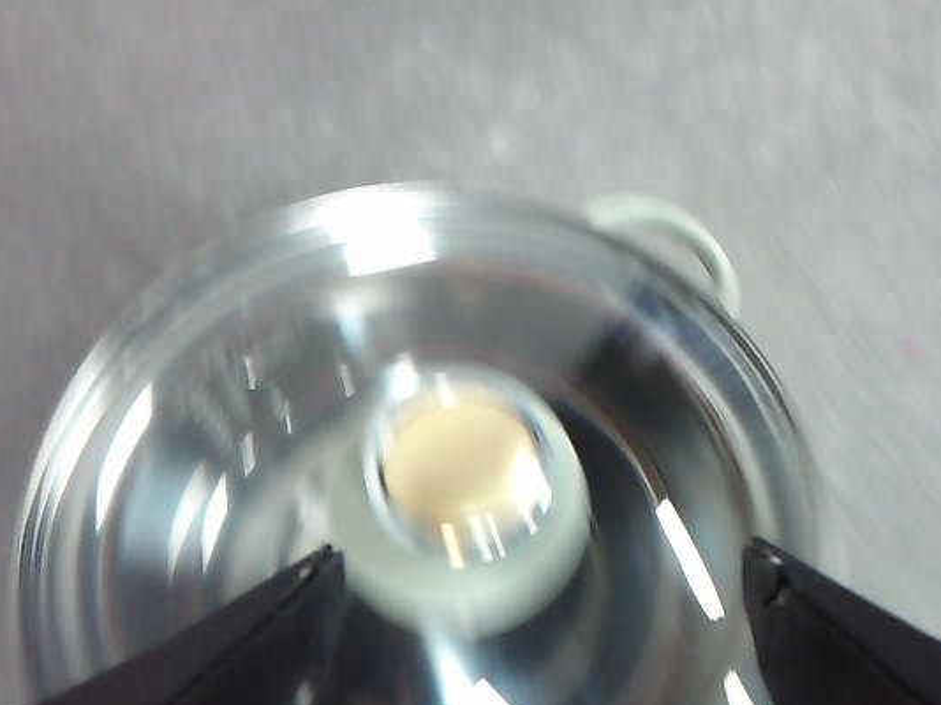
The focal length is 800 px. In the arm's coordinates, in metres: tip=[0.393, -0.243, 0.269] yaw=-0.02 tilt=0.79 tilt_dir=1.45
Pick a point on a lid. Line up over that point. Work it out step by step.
Lid: at (469, 392)
Going straight down, the gripper lands at: (488, 698)
Offset right in the picture ≈ -0.013 m
Offset up in the picture ≈ 0.059 m
Picture right, in the arm's axes = (cos(yaw), sin(yaw)) = (cos(-0.02), sin(-0.02)) = (1.000, -0.020)
Picture up, in the arm's axes = (-sin(yaw), cos(yaw)) = (0.020, 1.000)
Move = offset right × picture right + offset up × picture up = -0.013 × (1.000, -0.020) + 0.059 × (0.020, 1.000) = (-0.012, 0.059) m
Goal = tip + move = (0.393, -0.243) + (-0.012, 0.059) = (0.381, -0.184) m
Distance to move = √((-0.012)² + 0.059²) = 0.060 m
Lined up before the move (within 0.02 m)? 0.060 ≥ 0.02, so no
